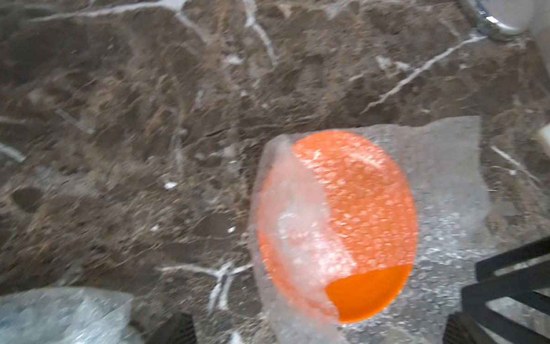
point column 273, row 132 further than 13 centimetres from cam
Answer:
Yes.
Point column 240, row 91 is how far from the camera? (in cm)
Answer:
28.1 centimetres.
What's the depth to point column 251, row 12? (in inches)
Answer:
11.7 inches.
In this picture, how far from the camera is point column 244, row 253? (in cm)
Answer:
25.8 centimetres.
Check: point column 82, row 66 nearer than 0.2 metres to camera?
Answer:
No.
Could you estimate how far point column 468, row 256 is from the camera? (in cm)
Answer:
31.0 centimetres.
